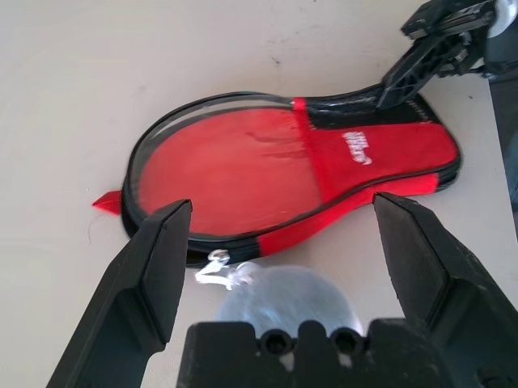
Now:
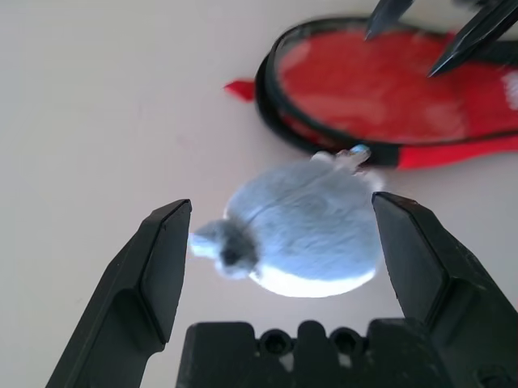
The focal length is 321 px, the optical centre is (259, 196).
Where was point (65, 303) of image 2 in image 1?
out of view
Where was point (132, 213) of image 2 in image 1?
hidden
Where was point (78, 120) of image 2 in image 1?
[17, 274]
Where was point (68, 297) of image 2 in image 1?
out of view
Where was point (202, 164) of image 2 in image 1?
hidden
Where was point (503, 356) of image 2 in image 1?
on the gripper
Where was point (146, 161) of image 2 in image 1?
hidden
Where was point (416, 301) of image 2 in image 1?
on the gripper
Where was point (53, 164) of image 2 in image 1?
out of view
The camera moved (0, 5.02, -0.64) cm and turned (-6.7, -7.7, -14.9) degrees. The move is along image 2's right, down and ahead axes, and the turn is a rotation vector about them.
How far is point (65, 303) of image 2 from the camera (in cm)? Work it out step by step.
Same point in image 1: out of view, so can't triangulate
Depth ≈ 19.1 cm
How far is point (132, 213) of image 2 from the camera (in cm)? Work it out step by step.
Same point in image 1: hidden, so can't triangulate
Depth ≈ 22.4 cm
